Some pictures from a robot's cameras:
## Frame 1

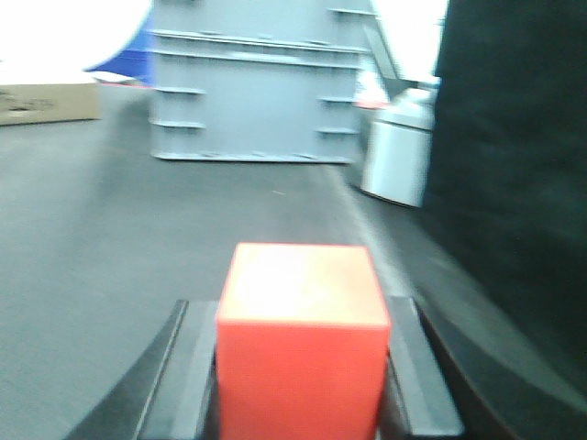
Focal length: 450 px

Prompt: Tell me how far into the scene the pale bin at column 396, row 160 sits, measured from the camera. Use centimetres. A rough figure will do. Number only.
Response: 78

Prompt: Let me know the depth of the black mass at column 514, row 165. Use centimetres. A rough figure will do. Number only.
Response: 49

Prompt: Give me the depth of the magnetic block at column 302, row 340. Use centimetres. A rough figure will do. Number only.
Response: 8

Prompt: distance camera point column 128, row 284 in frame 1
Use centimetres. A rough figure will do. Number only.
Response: 52

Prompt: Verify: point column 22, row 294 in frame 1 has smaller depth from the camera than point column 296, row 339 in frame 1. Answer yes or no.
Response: No

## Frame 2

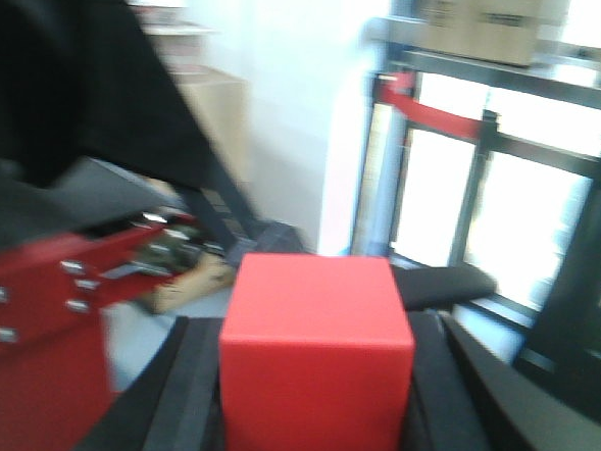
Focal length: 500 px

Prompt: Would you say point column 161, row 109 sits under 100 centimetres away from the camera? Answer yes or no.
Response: Yes

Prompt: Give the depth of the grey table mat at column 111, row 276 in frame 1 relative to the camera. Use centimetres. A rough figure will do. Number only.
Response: 53

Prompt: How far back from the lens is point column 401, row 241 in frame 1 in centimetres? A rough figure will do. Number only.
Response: 68

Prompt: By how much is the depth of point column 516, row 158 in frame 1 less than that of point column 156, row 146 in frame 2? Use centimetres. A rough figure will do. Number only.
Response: 24

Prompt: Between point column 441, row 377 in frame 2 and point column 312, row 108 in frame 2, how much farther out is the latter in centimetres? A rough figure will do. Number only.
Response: 165

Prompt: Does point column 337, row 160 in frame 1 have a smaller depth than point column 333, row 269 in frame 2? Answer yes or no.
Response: No

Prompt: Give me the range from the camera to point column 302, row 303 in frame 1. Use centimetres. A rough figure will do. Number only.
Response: 9

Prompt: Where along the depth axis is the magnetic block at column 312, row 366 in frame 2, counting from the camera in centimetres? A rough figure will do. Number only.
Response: 8

